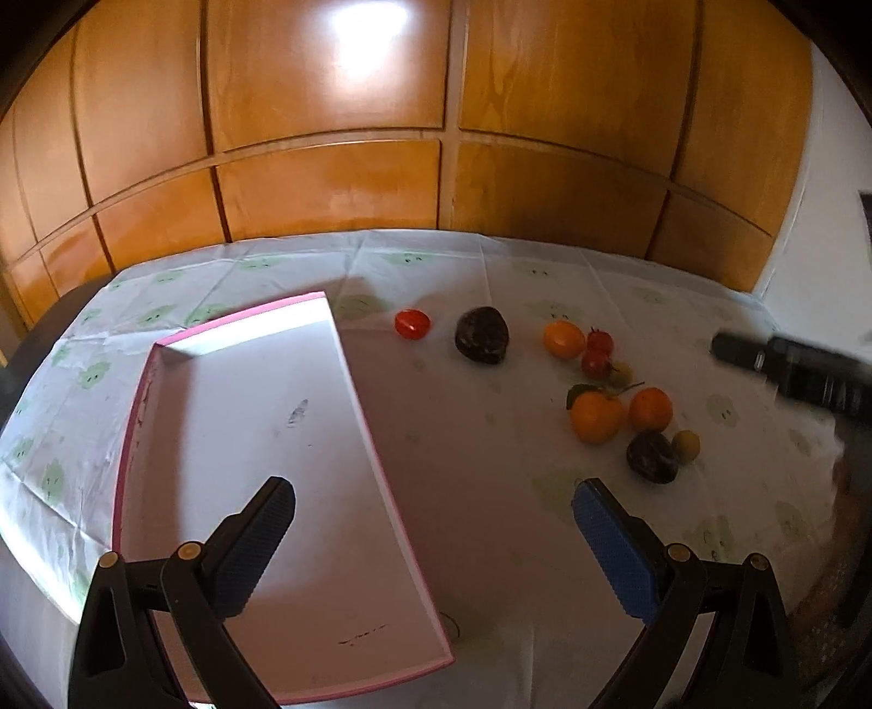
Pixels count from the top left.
Query: What's the minimum gripper opening that fits around the dark wrinkled fruit at pixel (483,331)?
Result: 4.7 centimeters
Query: Roughly how far is the shallow pink-rimmed box at pixel (246,397) from the small red tomato at pixel (410,323) in the actual scene?
Result: 15.3 centimeters
Query: what depth is the shallow pink-rimmed box at pixel (246,397) at
Result: 24.1 centimeters
